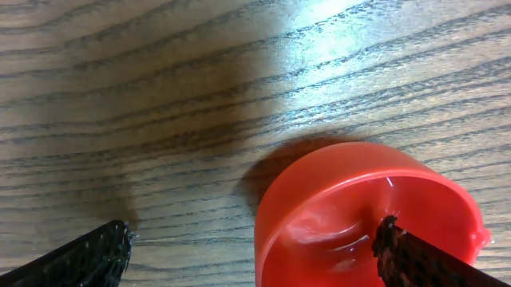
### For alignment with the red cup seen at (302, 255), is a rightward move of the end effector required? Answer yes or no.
yes

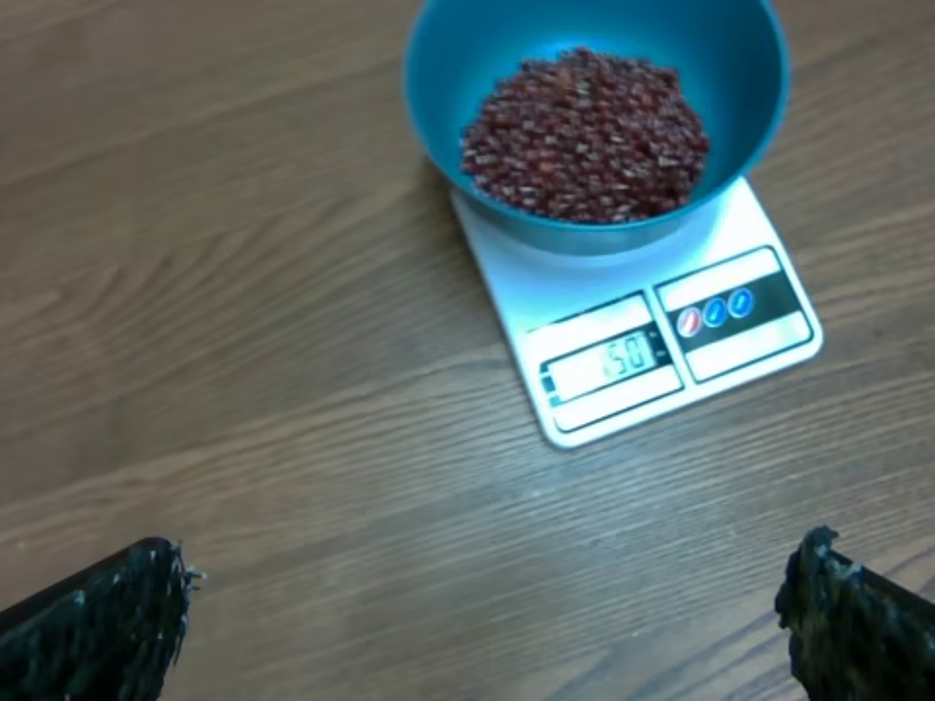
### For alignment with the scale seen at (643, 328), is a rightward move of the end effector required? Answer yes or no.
yes

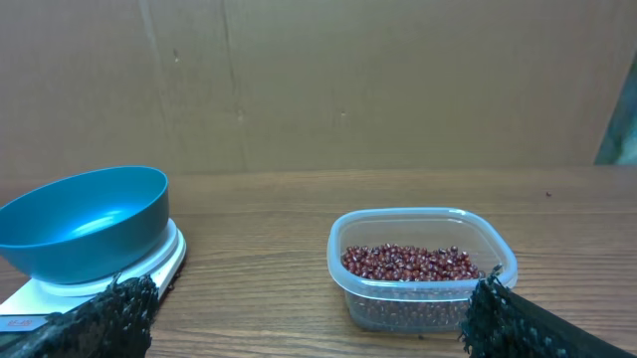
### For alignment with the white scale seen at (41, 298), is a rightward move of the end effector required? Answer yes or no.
no

